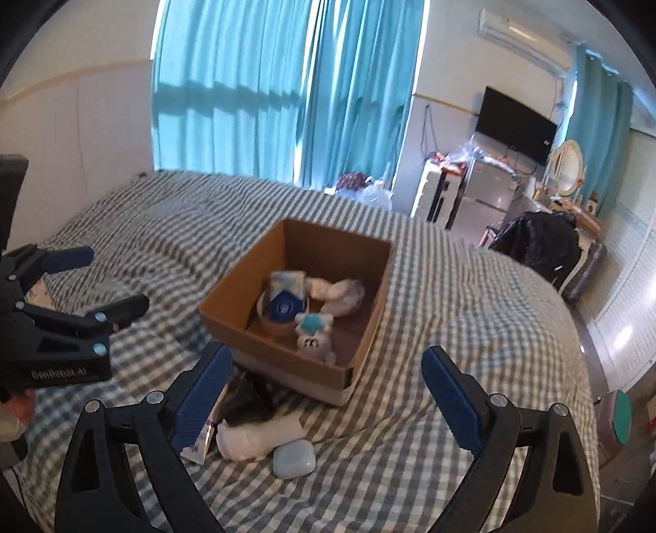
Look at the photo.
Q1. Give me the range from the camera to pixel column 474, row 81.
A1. 134.5 cm

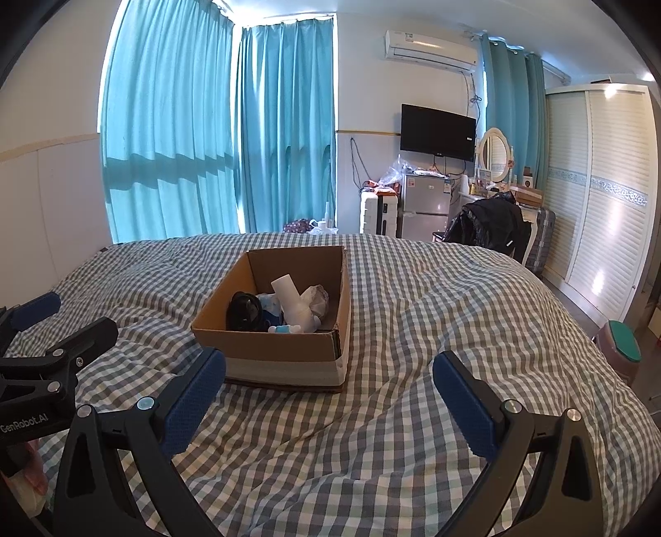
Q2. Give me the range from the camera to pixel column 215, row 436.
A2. 23.9 cm

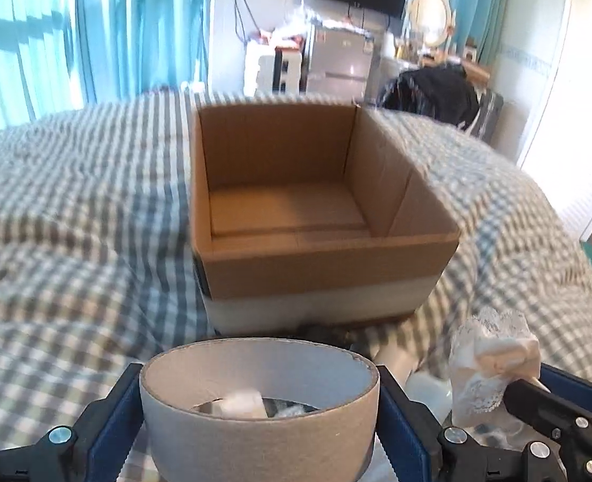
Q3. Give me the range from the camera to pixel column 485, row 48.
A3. 215.1 cm

